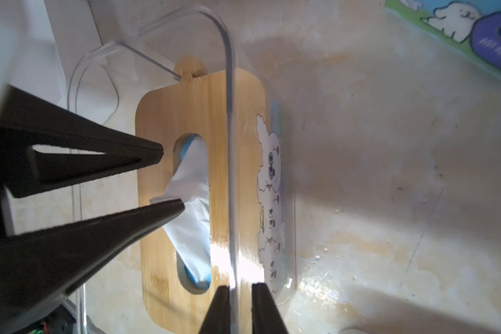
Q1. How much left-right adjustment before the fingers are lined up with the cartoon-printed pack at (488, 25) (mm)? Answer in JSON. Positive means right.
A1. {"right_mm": 114}

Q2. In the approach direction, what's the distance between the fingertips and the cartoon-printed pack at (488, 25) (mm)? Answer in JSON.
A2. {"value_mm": 56}

